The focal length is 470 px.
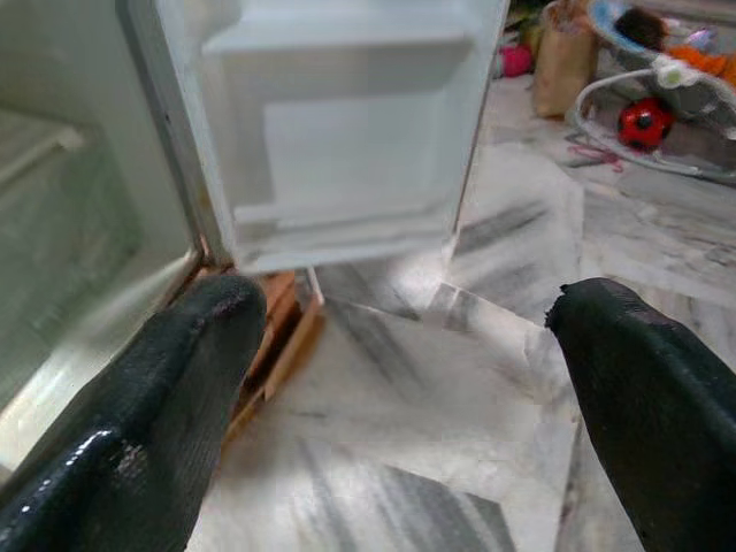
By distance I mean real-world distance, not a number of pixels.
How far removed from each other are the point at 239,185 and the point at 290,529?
0.54 meters

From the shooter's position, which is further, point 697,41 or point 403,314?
point 697,41

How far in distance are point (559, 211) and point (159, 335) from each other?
133.5cm

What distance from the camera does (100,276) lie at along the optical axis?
2.337ft

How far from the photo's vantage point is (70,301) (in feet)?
2.18

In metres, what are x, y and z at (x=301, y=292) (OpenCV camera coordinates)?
(-0.134, 0.044, 0.946)

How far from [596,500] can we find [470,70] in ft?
2.35

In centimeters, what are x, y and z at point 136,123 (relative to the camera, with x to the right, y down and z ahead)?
(-29.7, -18.9, 59.4)

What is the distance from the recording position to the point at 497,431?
0.85 meters

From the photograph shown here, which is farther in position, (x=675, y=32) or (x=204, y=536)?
(x=675, y=32)

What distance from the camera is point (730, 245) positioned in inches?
47.83

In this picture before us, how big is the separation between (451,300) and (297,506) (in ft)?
1.72

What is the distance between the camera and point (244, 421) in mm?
831

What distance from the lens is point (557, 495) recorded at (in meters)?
0.78

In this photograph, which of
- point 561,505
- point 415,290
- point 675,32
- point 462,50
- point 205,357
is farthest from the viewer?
point 675,32

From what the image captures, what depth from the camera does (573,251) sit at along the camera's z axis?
117.0cm

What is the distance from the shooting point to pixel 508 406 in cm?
88.3

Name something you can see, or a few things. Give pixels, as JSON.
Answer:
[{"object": "brown bag", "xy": [572, 59]}]
